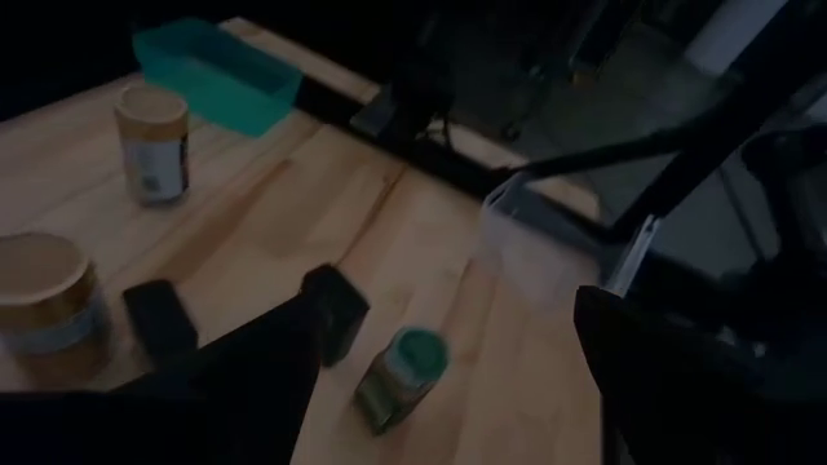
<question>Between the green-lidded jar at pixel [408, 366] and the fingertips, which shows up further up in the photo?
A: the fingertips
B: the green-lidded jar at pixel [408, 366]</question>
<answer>A</answer>
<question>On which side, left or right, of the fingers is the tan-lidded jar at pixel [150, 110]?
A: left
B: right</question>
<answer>A</answer>
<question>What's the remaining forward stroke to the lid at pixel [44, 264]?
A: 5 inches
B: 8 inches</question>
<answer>A</answer>
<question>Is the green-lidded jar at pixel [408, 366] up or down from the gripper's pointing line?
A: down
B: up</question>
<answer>A</answer>
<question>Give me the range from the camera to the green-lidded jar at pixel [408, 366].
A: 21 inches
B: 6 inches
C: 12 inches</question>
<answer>C</answer>
